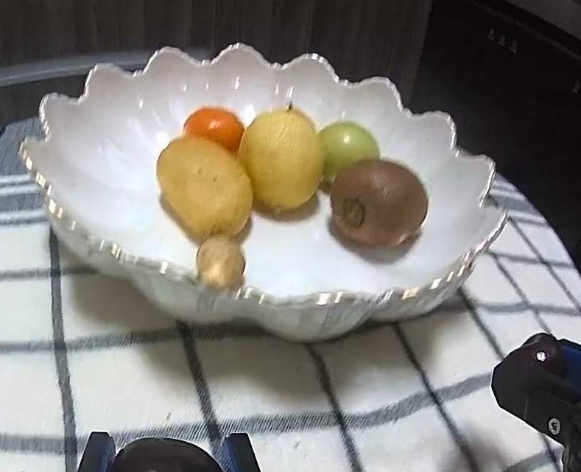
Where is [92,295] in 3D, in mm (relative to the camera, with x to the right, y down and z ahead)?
(-104, 30, 221)

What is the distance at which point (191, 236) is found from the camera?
0.263 meters

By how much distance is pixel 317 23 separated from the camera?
77.5 cm

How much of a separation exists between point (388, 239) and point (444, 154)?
0.095 metres

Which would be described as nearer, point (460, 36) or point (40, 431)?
point (40, 431)

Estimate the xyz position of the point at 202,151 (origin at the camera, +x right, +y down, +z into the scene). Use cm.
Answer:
(-5.0, -5.1, 26.4)

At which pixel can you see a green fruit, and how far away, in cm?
(350,146), 30.1 cm

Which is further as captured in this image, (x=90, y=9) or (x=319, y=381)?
(x=90, y=9)

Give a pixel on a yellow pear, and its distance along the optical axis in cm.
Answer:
(283,161), 26.5 cm

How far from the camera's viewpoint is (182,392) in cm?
18.8

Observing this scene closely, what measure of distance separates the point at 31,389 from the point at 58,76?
671 millimetres

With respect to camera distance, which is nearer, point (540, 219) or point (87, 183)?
point (87, 183)

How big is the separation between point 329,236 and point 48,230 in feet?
0.580

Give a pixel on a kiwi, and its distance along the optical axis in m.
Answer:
[380, 201], 0.256 m

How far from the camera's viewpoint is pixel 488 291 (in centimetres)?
29.0

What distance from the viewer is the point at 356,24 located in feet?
2.615

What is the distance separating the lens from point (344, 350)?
227 mm

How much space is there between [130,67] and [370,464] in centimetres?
73.1

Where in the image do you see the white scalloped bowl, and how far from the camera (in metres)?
[100,177], 0.268 metres

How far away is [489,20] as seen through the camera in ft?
2.091

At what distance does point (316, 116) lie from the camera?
0.369 metres
